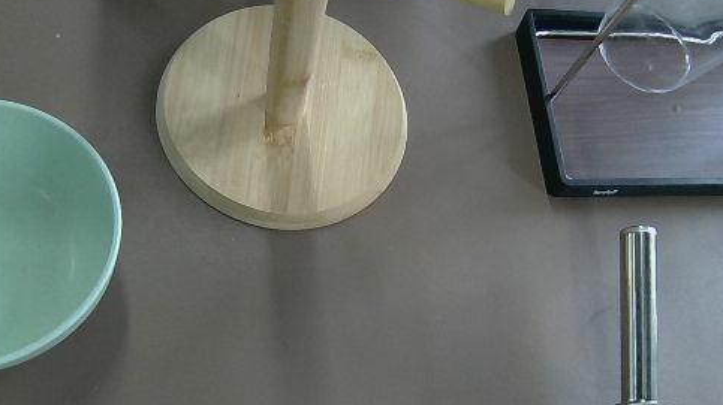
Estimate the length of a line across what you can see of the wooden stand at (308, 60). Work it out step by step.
True span ≈ 12.9 cm
Opposite edges: (236, 10), (407, 129)
Span in pixels = sqrt((407 - 236)^2 + (129 - 10)^2) = 208 px
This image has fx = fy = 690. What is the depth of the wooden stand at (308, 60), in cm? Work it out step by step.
Depth = focal length * true span / span in pixels = 690 * 12.9 / 208 = 42.8 cm
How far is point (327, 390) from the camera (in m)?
0.37
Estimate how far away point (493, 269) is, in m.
0.41
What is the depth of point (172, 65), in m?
0.41
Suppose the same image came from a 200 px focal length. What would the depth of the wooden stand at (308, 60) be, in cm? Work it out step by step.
Depth = focal length * true span / span in pixels = 200 * 12.9 / 208 = 12.4 cm
